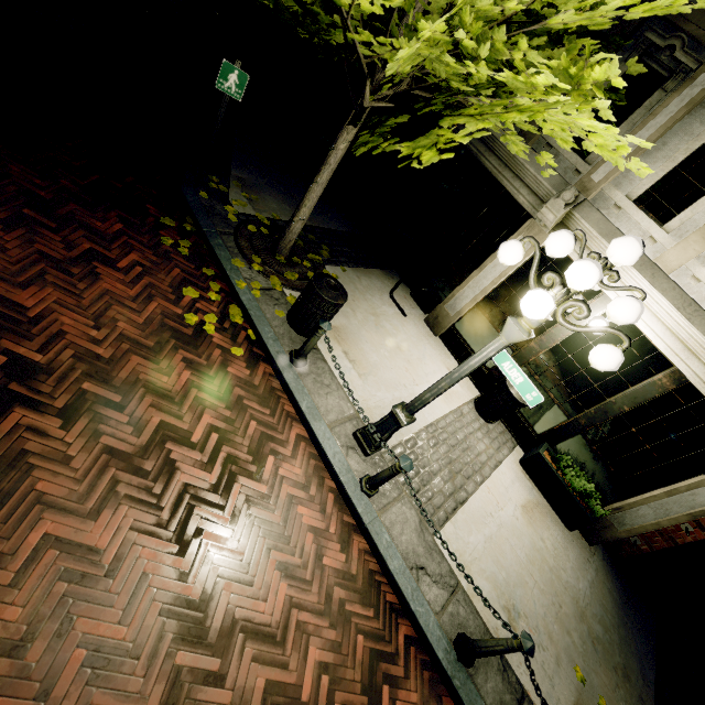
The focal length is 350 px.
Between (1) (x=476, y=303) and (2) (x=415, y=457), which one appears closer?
(2) (x=415, y=457)

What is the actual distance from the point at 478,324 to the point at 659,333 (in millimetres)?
2986

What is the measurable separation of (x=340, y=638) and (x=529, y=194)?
296 inches

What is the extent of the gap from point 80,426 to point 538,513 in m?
6.95

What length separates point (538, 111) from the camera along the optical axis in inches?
98.4

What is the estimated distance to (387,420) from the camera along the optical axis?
454cm

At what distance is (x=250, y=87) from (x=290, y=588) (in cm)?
1343

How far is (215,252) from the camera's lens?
5.53 metres

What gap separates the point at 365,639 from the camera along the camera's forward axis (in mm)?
3559

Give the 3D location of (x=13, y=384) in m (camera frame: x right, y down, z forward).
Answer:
(-3.02, 0.29, 3.14)

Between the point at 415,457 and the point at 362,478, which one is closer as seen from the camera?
the point at 362,478

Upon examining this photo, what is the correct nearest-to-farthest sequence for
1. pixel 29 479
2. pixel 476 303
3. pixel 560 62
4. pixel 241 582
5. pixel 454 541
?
pixel 560 62, pixel 29 479, pixel 241 582, pixel 454 541, pixel 476 303

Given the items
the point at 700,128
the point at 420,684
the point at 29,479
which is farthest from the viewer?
the point at 700,128

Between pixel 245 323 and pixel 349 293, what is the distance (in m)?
2.58

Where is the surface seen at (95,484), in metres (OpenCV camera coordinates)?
(-2.23, 1.14, 3.06)

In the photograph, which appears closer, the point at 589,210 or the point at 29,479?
the point at 29,479

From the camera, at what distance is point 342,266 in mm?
7621

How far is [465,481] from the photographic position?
5.69 m

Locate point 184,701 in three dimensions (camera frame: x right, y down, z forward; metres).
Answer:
(-1.24, 2.57, 2.60)

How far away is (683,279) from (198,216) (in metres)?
7.75

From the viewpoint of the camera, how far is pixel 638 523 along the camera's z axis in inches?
243

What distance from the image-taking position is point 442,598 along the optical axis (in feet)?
13.7

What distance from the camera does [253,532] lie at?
356 cm
